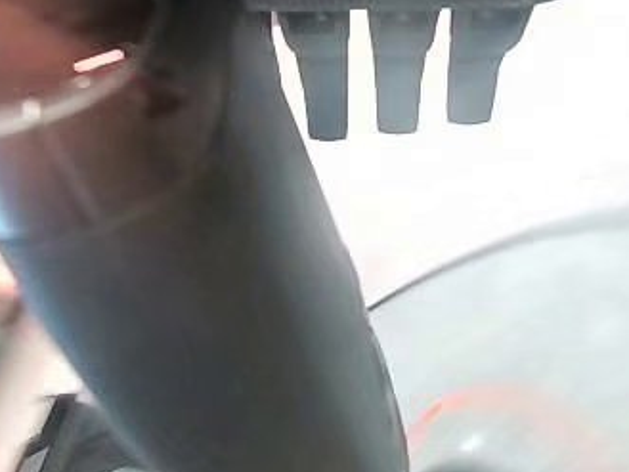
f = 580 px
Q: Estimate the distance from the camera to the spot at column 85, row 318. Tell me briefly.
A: The spot at column 85, row 318 sits about 69 mm away.
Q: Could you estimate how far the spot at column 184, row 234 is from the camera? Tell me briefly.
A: Approximately 64 mm.
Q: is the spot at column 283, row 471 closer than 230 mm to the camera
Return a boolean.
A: True
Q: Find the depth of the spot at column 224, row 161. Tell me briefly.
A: 62 mm, roughly.
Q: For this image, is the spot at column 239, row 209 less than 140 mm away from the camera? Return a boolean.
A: True
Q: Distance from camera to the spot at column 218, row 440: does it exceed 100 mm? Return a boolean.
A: False
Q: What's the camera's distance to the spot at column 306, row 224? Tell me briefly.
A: 73 mm, roughly.
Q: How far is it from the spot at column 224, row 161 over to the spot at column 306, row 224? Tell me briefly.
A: 16 mm or so.
